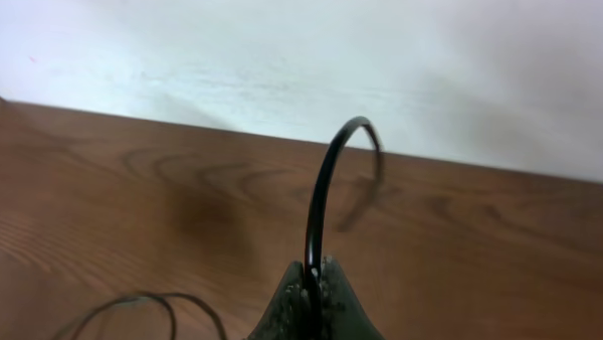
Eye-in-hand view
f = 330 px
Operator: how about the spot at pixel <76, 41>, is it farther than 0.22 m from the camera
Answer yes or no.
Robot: yes
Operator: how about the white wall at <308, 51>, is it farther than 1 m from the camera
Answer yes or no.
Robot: no
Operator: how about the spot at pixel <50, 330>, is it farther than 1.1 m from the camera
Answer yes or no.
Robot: no
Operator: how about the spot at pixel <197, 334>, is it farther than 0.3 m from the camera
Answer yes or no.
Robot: yes
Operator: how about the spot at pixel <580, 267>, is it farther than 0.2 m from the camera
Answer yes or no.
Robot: yes
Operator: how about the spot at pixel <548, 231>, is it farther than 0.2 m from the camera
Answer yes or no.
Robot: yes
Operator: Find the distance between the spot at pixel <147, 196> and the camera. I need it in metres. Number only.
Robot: 0.635
